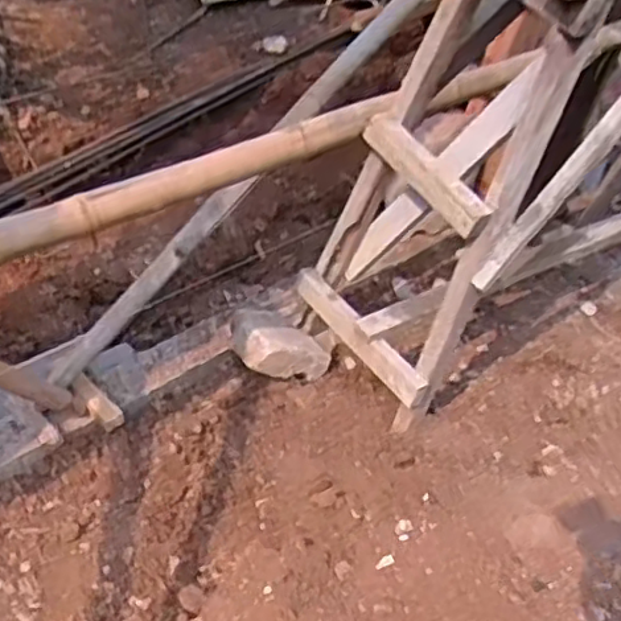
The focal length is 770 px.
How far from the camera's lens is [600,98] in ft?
8.934

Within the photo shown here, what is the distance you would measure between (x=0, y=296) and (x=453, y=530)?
4.168 feet

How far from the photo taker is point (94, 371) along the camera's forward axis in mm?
2040

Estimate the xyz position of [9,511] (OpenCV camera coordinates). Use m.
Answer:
(-0.680, 0.457, 1.697)

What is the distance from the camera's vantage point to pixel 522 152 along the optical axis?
152.0 centimetres

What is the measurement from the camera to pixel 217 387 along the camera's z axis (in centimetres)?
208.8

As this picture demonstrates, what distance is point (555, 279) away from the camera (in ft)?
8.386

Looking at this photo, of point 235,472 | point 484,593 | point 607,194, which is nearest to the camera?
point 484,593

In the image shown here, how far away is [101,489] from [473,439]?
877 mm

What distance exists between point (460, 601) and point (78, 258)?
136.7 cm

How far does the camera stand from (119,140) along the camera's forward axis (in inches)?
87.31

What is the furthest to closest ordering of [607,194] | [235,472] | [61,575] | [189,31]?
[607,194] > [189,31] > [235,472] > [61,575]

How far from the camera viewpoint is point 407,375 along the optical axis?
70.89 inches

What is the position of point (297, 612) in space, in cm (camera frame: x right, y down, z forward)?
(-2.3, 54.4, 132.8)

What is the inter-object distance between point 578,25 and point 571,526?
0.884m

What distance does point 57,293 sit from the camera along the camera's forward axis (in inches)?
80.85

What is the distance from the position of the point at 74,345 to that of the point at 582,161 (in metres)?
1.240

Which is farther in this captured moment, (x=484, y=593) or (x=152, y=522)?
(x=152, y=522)

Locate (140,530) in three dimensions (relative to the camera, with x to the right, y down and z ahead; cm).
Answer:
(-38.5, 50.0, 169.6)

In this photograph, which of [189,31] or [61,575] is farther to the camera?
[189,31]

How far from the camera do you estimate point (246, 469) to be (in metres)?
1.818

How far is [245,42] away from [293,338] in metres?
1.004
